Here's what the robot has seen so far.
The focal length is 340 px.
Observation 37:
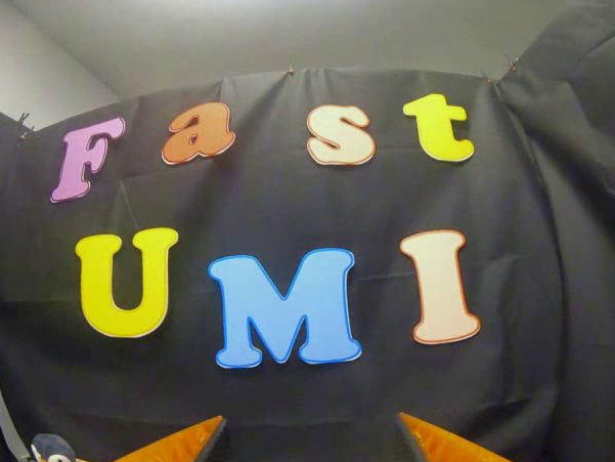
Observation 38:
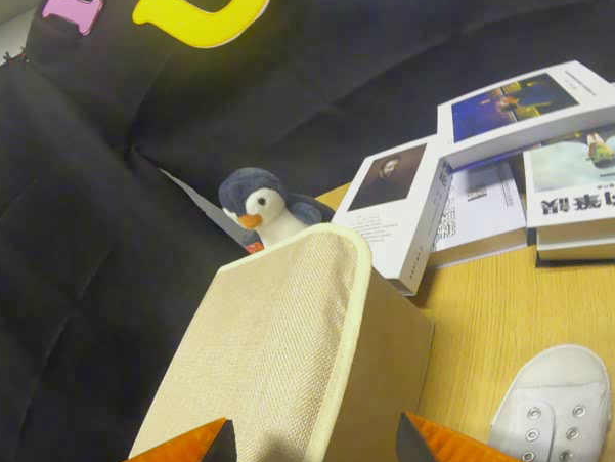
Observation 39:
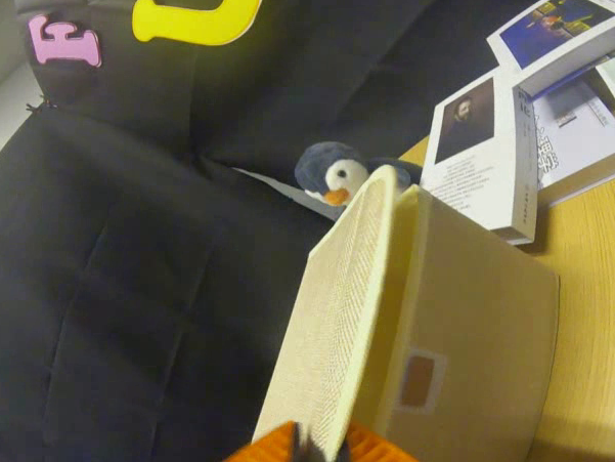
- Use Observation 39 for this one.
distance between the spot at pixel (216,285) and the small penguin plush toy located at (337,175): 74.7 cm
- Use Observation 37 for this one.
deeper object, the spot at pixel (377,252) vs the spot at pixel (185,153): The spot at pixel (185,153)
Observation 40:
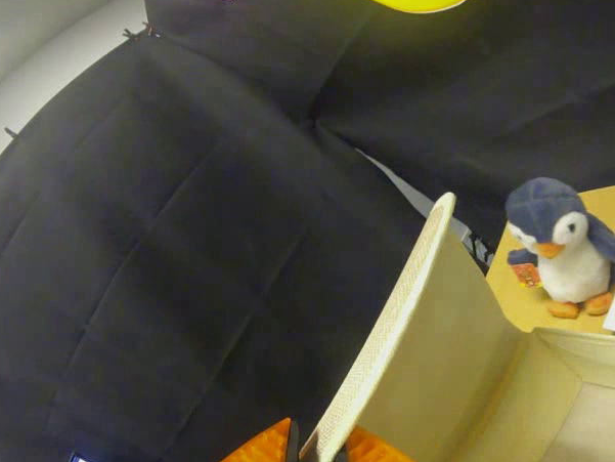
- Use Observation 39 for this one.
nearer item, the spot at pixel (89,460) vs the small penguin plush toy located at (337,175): The small penguin plush toy located at (337,175)
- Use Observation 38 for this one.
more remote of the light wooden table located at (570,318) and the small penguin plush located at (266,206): The small penguin plush
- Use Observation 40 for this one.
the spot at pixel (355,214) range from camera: 102.4 cm
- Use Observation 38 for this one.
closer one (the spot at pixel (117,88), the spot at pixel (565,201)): The spot at pixel (565,201)
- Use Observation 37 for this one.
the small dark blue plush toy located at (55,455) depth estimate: 37.3 cm
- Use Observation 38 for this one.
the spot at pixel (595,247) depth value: 20.4 cm
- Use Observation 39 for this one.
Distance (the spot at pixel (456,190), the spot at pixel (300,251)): 85.4 cm
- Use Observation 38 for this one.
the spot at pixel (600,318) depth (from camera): 19.0 cm
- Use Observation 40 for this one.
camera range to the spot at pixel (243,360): 86.3 cm
